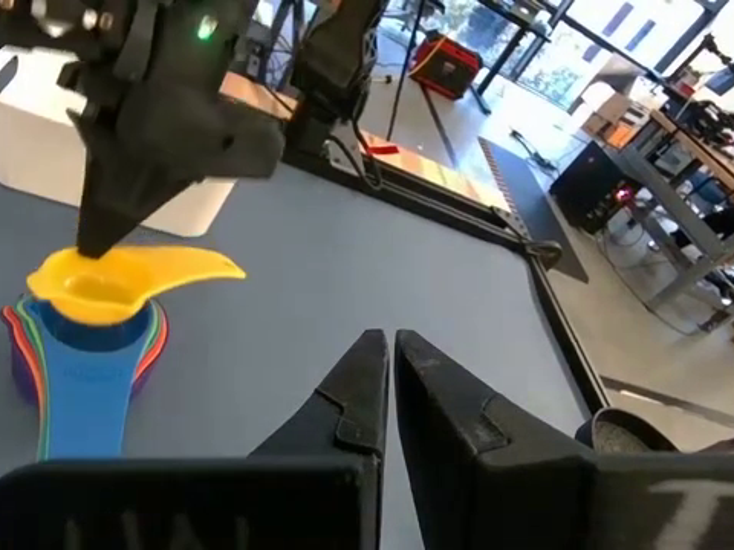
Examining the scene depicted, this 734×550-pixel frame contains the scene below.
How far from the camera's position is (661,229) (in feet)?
11.885

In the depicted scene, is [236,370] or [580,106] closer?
[236,370]

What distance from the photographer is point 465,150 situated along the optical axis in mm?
3607

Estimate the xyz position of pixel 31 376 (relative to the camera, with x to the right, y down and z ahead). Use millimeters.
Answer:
(-174, 53, 252)

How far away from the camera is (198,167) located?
0.690 feet

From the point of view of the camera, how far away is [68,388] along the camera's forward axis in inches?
9.43

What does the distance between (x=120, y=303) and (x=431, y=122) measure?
11.894ft

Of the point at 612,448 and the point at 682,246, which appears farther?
the point at 682,246

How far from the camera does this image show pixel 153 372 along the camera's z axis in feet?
1.112

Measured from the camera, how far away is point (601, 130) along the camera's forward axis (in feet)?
13.803

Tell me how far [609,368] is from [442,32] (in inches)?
118.42

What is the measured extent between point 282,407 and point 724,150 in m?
3.919

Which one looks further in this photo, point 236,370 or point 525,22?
point 525,22

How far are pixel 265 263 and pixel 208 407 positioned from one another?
0.541 ft

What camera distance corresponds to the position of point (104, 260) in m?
0.256

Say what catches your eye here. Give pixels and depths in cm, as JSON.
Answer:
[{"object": "basket", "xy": [43, 129], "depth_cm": 35.0}, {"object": "blue cup", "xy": [83, 344], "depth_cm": 25.6}]

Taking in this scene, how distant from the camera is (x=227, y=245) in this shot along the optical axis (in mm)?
462

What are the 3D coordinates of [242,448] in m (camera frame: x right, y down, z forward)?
(-0.084, 0.117, 0.333)
